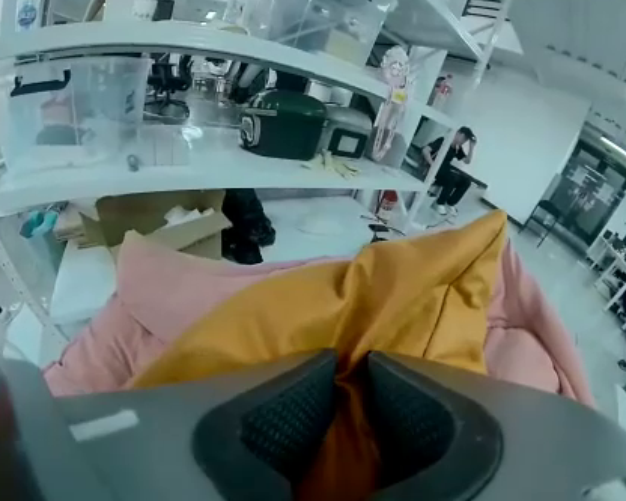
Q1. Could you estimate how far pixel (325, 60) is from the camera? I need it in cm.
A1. ~56.5 centimetres

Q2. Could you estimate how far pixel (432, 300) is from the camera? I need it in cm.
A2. ~11.1 centimetres

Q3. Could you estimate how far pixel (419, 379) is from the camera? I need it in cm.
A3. ~7.6 centimetres

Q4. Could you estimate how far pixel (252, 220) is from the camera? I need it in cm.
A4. ~110.7 centimetres

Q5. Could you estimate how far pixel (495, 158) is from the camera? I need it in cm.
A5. ~357.5 centimetres

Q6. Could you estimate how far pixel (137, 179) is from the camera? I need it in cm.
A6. ~54.3 centimetres

